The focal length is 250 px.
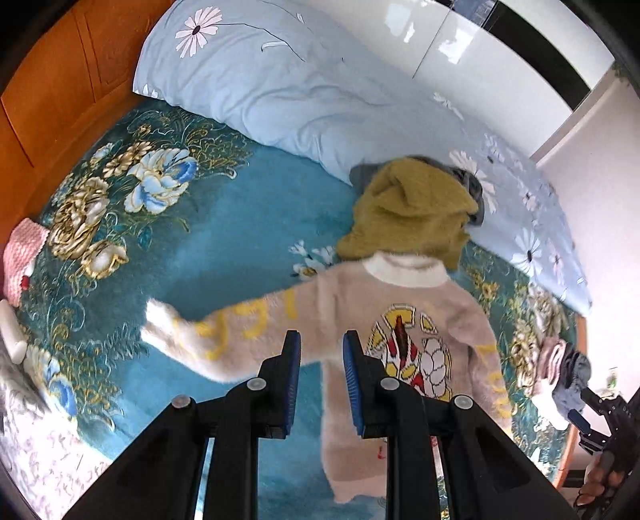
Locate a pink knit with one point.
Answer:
[22, 256]

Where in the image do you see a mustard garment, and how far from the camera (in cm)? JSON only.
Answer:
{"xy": [408, 208], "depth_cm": 34.9}

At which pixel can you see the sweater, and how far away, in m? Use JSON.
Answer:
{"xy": [400, 320], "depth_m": 0.412}

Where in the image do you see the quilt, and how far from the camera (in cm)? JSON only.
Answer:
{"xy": [280, 80], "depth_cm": 45.9}

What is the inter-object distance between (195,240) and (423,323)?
0.452 m

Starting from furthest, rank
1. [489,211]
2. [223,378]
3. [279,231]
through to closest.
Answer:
[489,211], [279,231], [223,378]

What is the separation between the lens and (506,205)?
58.7 cm

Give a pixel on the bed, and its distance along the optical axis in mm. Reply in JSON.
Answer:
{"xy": [224, 248], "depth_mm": 421}

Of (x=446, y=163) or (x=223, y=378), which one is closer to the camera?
(x=223, y=378)

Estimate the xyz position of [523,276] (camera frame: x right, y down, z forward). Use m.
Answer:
(0.644, 0.010, 0.574)

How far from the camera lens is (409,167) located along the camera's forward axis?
1.154 ft

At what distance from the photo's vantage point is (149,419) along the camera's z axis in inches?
10.82

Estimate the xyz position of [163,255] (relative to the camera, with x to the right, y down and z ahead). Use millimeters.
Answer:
(-288, -33, 387)

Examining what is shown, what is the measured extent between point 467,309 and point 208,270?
1.649 ft

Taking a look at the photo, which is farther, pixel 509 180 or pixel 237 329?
pixel 509 180

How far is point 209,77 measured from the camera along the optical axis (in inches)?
17.14

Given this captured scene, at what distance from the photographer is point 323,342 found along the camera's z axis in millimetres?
372

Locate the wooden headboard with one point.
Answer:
(60, 104)

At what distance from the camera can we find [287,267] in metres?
0.434

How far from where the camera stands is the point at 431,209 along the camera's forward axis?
13.97 inches

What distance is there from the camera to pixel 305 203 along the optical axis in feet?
1.620

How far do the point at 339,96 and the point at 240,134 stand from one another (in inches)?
11.17

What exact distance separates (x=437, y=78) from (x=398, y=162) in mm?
1302
